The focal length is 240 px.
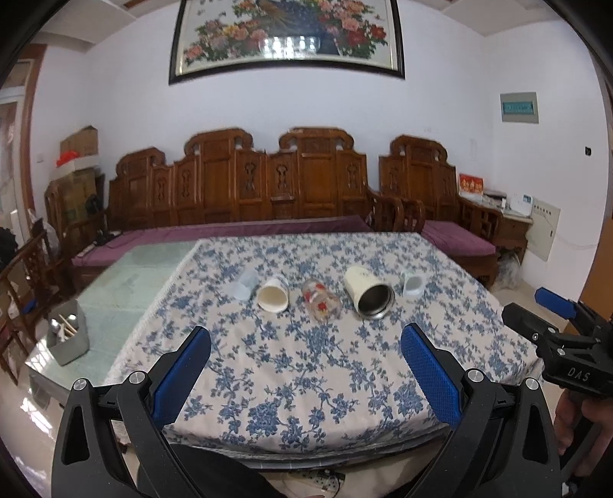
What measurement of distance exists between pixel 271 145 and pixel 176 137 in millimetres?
761

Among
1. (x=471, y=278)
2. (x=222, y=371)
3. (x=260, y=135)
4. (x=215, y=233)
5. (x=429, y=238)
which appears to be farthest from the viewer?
(x=260, y=135)

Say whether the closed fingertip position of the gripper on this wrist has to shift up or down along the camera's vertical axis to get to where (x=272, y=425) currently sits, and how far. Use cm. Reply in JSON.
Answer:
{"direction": "down", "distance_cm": 20.7}

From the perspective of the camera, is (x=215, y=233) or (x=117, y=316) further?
(x=215, y=233)

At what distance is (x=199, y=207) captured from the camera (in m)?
1.538

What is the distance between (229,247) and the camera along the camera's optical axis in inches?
34.44

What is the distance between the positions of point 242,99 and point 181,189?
2.605 ft

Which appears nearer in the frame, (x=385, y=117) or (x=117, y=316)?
(x=117, y=316)

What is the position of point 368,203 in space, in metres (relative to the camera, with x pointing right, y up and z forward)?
(0.434, 0.394, 1.561)

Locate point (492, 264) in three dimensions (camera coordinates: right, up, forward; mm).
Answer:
(1220, -26, 1185)

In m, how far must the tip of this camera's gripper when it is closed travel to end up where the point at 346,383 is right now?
0.292

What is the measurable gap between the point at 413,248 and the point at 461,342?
518 millimetres

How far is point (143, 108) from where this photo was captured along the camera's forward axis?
127.0cm

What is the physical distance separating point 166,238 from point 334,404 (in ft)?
4.664

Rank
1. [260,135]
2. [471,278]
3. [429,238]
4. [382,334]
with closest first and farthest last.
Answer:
[382,334]
[471,278]
[429,238]
[260,135]

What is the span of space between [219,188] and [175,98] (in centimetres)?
87.8

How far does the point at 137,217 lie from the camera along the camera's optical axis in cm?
151.4

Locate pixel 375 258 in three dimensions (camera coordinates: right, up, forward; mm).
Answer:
(241, 9, 792)

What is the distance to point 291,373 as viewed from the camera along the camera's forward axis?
37.7cm

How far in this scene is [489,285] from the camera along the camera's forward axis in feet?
4.110

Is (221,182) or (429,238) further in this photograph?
(221,182)

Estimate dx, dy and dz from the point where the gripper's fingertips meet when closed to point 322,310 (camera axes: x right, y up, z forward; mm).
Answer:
(38, -80, 406)

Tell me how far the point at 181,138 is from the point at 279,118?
2.486 ft

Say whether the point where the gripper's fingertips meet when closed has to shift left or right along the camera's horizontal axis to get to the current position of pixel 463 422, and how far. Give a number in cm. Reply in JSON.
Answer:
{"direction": "right", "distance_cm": 4.8}

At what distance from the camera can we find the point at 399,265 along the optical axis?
74.0 centimetres

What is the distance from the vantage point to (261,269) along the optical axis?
716mm

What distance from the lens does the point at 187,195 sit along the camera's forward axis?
1523 mm
